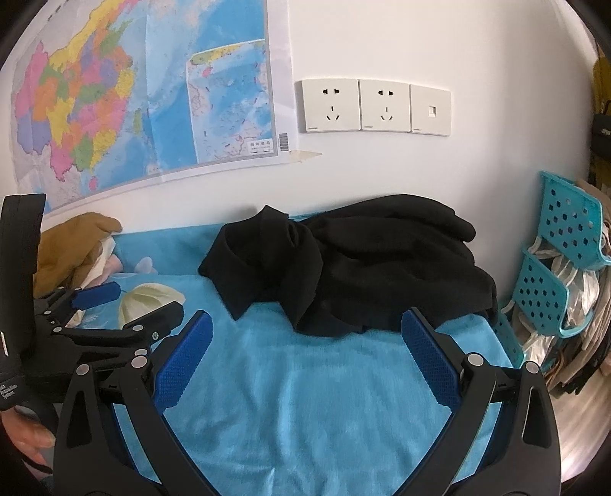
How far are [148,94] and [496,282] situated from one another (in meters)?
0.907

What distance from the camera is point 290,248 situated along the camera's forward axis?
0.277 metres

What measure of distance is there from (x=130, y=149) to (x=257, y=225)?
284mm

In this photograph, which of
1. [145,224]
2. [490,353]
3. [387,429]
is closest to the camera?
[387,429]

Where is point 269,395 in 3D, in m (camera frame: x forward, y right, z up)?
(0.181, -0.034, -0.137)

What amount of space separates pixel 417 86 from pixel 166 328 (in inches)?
17.19

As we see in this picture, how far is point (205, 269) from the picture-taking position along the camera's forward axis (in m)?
0.326

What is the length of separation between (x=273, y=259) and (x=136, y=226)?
1.086 feet

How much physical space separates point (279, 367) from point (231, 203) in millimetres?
275

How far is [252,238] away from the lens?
13.28 inches

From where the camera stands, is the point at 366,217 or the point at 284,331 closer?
the point at 284,331

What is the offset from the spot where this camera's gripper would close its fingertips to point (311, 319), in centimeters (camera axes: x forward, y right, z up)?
(9.8, 0.4, -3.9)

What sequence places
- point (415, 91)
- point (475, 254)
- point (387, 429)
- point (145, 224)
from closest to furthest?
point (387, 429)
point (415, 91)
point (145, 224)
point (475, 254)

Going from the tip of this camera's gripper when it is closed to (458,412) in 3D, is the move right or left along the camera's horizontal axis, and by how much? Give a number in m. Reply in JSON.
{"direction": "right", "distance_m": 0.041}

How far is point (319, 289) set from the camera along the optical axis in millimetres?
254

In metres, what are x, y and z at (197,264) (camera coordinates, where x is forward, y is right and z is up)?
(0.391, -0.196, -0.035)

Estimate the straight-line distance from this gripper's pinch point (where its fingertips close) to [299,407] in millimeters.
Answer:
113

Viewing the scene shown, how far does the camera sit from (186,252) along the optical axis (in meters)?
0.392

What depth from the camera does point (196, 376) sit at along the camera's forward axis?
0.196m

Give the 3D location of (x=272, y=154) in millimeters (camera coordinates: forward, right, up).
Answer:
(342, -52, 139)

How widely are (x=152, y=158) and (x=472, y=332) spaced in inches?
20.94

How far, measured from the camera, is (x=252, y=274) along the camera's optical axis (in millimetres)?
296

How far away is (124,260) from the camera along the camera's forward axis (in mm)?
399

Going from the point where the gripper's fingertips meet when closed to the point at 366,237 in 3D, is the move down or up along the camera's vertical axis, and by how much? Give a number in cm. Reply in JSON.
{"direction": "up", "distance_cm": 4.6}

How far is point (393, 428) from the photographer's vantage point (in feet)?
0.462

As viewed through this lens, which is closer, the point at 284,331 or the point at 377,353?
the point at 377,353

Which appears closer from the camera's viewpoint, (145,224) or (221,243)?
(221,243)
